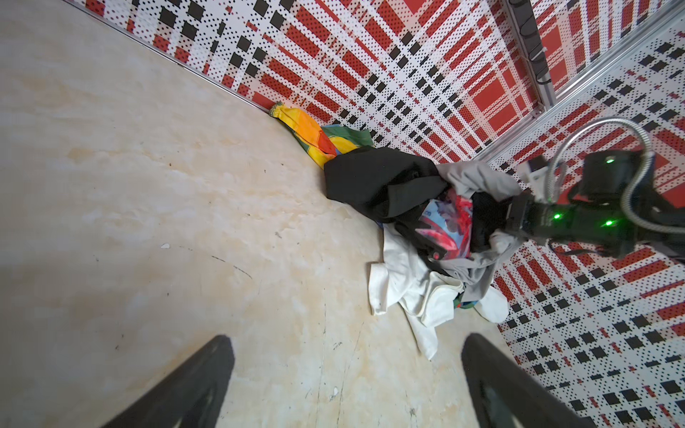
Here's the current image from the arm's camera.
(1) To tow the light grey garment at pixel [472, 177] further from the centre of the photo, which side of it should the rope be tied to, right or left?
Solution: Right
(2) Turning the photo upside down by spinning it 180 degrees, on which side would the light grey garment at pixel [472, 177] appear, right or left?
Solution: Left
